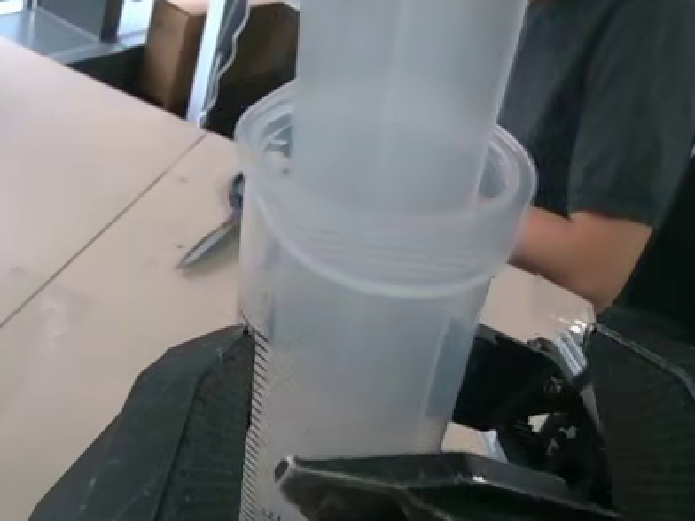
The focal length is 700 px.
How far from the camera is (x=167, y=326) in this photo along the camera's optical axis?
38.8cm

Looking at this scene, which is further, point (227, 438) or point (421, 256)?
point (421, 256)

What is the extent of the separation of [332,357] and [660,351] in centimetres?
4.7

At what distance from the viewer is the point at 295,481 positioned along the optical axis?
10.8 centimetres

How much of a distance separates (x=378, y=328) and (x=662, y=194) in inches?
27.72

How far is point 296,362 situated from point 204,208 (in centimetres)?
40.3

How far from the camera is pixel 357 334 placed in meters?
0.106

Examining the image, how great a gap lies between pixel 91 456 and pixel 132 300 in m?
0.340

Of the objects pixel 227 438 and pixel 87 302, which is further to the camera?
pixel 87 302

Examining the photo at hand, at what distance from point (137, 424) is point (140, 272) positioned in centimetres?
36.0

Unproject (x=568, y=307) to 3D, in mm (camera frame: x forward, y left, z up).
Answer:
(636, -202, -44)

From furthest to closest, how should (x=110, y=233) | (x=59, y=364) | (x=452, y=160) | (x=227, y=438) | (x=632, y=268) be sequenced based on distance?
(x=632, y=268) > (x=110, y=233) > (x=59, y=364) > (x=452, y=160) > (x=227, y=438)

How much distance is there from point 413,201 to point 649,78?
0.709 metres

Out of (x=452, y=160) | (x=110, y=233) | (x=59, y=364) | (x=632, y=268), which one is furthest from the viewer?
(x=632, y=268)

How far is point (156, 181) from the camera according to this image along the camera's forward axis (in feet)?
1.642

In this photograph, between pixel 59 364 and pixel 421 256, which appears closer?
pixel 421 256

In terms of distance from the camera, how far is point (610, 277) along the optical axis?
74.5 cm

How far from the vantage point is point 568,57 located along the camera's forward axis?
77.7cm

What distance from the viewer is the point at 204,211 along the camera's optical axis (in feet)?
1.628

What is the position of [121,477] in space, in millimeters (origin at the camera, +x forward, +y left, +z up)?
(63, 21, -20)

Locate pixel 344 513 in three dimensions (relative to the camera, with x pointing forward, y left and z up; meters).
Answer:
(0.108, 0.000, -0.040)

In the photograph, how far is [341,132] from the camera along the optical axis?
0.099 metres

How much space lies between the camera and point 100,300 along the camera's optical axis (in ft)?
1.256
